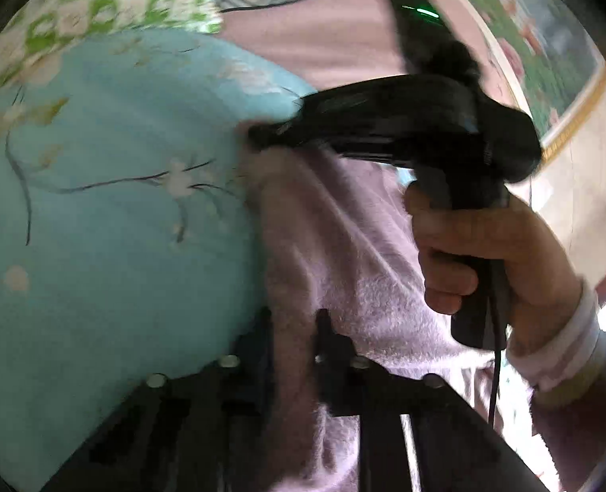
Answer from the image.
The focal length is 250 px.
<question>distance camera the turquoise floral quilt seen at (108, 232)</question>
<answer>Approx. 0.083 m.</answer>
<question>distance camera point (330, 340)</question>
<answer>Approx. 0.099 m.</answer>
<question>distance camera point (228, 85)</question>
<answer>Approx. 0.184 m.</answer>
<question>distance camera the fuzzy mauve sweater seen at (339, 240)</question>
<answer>Approx. 0.151 m.</answer>
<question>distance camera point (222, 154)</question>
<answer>Approx. 0.150 m.</answer>
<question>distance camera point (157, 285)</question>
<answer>Approx. 0.089 m.</answer>
